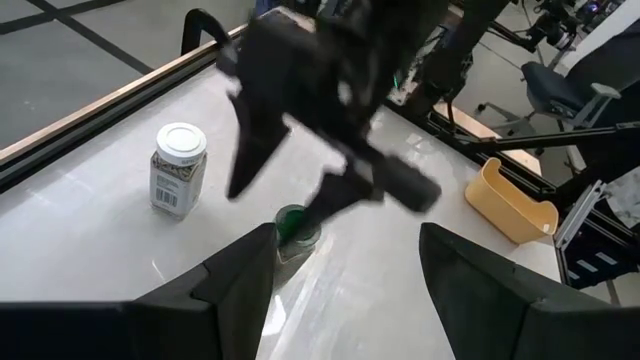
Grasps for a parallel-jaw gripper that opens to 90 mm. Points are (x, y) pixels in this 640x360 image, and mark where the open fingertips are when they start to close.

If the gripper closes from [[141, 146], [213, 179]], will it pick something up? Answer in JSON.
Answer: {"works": true}

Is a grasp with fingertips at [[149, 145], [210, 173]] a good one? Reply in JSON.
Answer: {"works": true}

